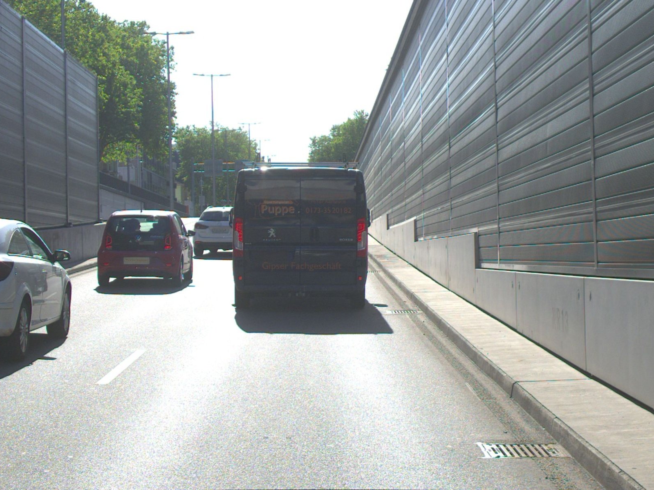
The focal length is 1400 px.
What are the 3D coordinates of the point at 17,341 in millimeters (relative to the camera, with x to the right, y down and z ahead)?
(-2947, 918, 13301)

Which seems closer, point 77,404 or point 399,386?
point 77,404

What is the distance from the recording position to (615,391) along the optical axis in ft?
35.2

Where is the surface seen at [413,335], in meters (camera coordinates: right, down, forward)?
(1.07, 1.11, 17.35)

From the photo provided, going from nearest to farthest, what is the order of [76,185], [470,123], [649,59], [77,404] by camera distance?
[649,59] → [77,404] → [470,123] → [76,185]

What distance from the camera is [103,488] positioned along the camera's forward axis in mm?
7817

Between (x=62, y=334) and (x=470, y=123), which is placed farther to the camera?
(x=470, y=123)

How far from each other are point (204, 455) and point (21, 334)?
198 inches

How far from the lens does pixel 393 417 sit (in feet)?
34.4

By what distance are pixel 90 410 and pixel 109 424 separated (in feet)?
1.82

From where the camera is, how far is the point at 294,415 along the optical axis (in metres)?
10.5

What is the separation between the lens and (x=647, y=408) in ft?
32.3

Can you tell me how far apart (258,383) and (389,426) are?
2529 mm

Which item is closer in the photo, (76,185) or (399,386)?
(399,386)

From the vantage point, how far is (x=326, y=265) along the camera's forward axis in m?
20.4

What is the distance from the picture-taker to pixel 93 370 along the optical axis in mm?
13172

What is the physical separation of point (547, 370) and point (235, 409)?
306cm

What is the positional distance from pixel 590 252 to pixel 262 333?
19.7ft

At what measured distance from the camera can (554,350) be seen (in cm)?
1383

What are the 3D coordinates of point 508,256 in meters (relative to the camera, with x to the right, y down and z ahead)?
(2.29, 0.14, 17.71)

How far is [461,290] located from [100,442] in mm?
14054

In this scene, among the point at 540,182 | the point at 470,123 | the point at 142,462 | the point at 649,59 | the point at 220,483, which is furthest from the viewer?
the point at 470,123

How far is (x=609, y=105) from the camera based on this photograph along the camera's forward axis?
1121 centimetres
